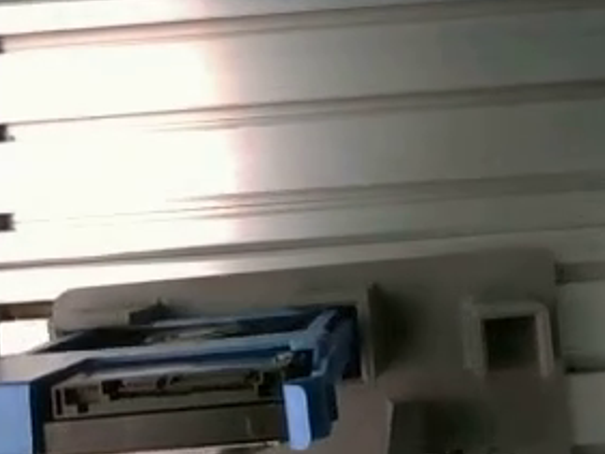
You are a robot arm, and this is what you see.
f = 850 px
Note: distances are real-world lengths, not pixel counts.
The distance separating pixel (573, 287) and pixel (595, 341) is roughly 25 mm.
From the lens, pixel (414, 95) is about 367 mm away.
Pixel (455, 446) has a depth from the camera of 362 mm.
